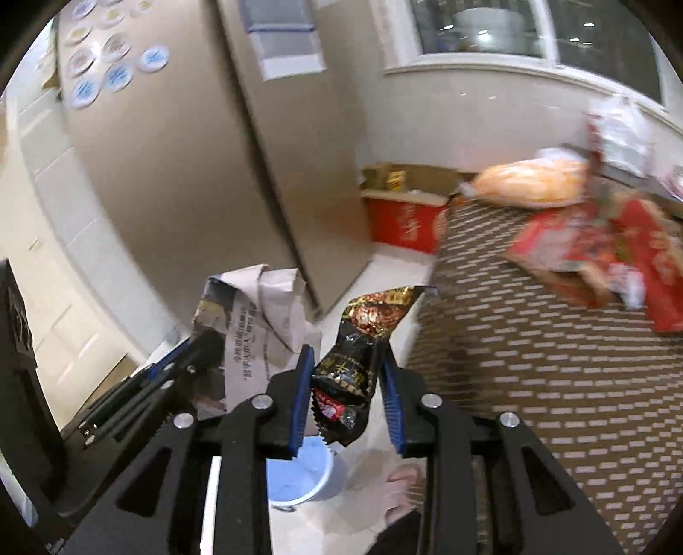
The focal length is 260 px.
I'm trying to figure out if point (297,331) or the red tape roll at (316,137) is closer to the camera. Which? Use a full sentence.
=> The camera can't see the red tape roll from here.
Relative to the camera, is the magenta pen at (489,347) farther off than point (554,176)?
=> I don't see the magenta pen anywhere in the frame.
Is point (331,256) at less than 300 centimeters from the camera?
=> yes
what depth is the blue bin at (299,478) at
Measure in centimeters. A rough figure will do. Use a full sentence.
=> The image puts the blue bin at (299,478) at a depth of 58 centimeters.
Of point (376,247) and point (314,385), is the latter farther from the camera?
=> no
